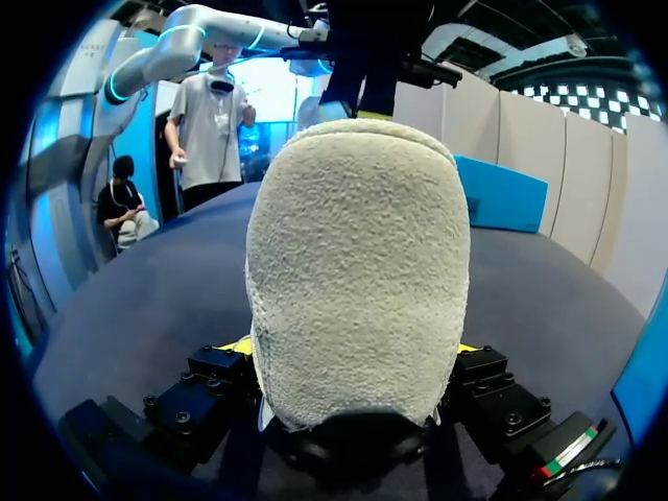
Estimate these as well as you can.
1. The surface at <325, 151> is it farther from camera than the surface at <498, 166>?
[A] No
[B] Yes
A
2. How far apart are the surface at <325, 151> and the surface at <186, 385> in real space, point to point?
[A] 4.5 cm
[B] 1.2 cm
[C] 8.9 cm
[D] 2.3 cm
C
3. Let me know whether the surface at <498, 284> is farther from the camera than 10 cm.
[A] Yes
[B] No
A
4. How far away from the viewer does the surface at <366, 78> sit?
[A] 11.1 cm
[B] 7.6 cm
A
5. The surface at <338, 376> closer than 3 cm to the lens?
[A] No
[B] Yes
A
6. Depth of the surface at <467, 139> from the viewer?
[A] 229.9 cm
[B] 157.0 cm
B
7. What depth does the camera see the surface at <186, 385> at?
[A] 14.9 cm
[B] 8.7 cm
[C] 5.1 cm
C
